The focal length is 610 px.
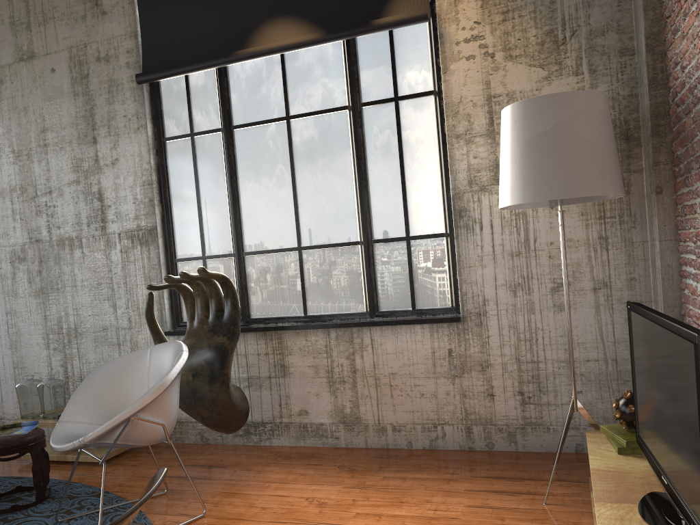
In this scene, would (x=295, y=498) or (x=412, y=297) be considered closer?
(x=295, y=498)

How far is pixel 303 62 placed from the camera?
473cm

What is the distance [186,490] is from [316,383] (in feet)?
4.05

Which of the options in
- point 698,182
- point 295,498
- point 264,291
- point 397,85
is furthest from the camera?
point 264,291

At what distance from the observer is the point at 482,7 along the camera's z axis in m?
4.15

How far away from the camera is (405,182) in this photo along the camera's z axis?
4516mm

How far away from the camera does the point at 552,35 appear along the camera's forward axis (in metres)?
4.02

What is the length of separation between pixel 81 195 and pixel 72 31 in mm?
1434

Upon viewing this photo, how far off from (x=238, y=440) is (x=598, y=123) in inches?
141

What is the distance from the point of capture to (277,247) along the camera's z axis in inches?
193

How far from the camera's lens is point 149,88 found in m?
5.18

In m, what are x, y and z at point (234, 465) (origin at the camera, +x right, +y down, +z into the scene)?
(-0.86, 1.36, 4.49)

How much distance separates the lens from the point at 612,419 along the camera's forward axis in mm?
4053

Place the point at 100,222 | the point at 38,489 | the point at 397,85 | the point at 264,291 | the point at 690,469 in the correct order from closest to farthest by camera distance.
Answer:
the point at 690,469, the point at 38,489, the point at 397,85, the point at 264,291, the point at 100,222

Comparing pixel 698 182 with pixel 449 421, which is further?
pixel 449 421

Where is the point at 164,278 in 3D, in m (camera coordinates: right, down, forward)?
(-1.33, -0.03, 4.35)

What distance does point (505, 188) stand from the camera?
3.45 m

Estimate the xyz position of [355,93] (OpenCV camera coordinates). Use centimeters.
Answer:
(4, -142, 458)

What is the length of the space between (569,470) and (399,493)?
1.10 meters

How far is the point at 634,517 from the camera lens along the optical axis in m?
2.37

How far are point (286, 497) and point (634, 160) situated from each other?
3.09m

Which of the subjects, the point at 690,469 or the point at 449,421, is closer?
the point at 690,469

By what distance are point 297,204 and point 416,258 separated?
3.46ft
